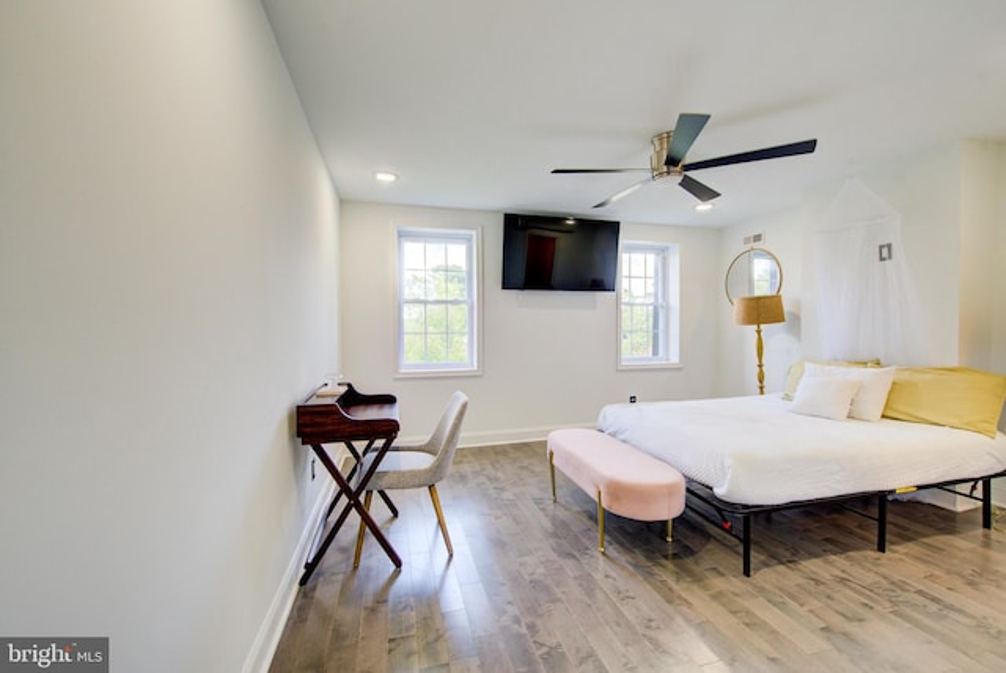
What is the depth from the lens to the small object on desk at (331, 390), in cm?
250.8
